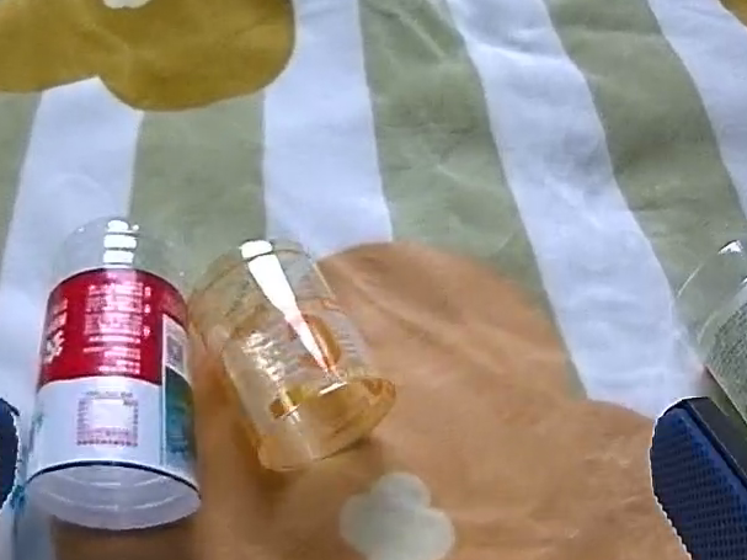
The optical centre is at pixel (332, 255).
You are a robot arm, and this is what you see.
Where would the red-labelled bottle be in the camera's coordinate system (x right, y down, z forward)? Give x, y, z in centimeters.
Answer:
-7.8, 7.4, 25.4
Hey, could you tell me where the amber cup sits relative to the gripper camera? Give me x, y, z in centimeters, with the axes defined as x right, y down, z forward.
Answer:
-1.6, 6.6, 28.5
